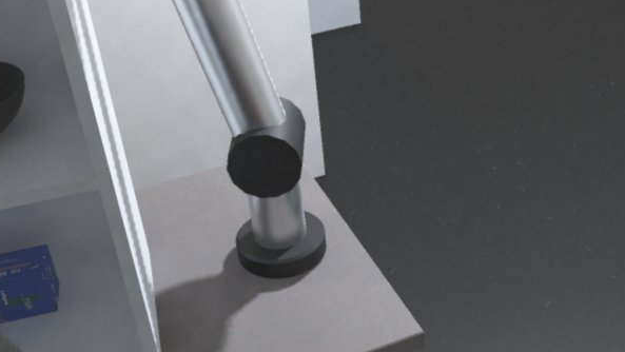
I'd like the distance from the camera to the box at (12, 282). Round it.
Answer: 113 centimetres
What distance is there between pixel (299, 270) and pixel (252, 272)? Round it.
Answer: 7 centimetres
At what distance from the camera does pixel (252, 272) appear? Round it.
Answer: 121 centimetres
